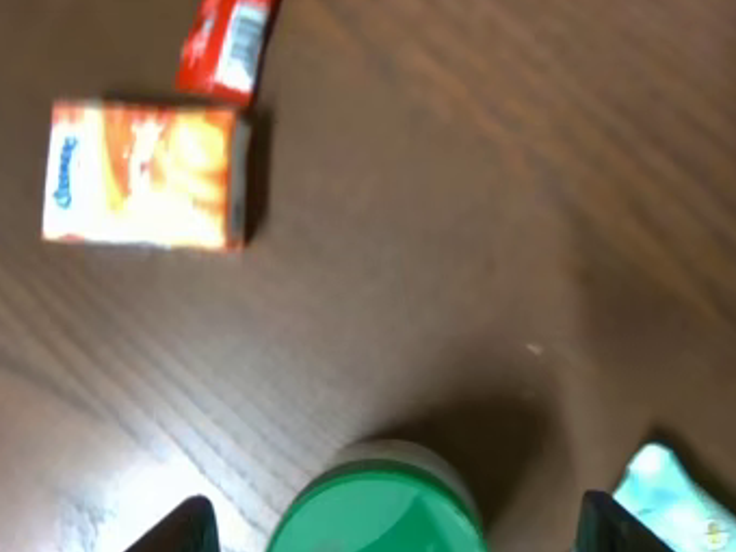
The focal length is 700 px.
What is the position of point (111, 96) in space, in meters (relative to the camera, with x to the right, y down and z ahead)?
(-0.109, -0.077, 0.306)

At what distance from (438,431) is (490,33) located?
166 mm

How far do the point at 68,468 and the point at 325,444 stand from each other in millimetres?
107

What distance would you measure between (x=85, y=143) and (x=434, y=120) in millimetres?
137

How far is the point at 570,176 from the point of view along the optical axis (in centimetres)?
28.6

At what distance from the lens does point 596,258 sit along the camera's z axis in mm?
281

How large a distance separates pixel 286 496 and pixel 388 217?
0.393 feet

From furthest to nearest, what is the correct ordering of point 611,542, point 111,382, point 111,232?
1. point 111,382
2. point 111,232
3. point 611,542

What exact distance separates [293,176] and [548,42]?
0.120 m

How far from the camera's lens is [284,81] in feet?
0.986

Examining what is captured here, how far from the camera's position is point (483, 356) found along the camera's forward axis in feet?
0.917

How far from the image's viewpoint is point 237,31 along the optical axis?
0.293 meters

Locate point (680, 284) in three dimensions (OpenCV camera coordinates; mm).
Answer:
(125, 4, 277)

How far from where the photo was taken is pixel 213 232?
0.266m

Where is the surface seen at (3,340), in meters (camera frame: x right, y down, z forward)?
(-0.152, 0.027, 0.296)

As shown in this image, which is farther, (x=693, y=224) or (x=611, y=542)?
(x=693, y=224)

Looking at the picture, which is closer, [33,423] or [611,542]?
[611,542]

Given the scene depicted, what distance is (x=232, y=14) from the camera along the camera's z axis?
0.964 ft

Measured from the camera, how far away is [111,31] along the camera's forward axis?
31.0 centimetres

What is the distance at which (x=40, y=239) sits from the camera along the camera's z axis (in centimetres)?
30.1

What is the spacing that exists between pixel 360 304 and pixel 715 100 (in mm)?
168

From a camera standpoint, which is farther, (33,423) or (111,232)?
(33,423)

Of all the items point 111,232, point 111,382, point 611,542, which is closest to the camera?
point 611,542
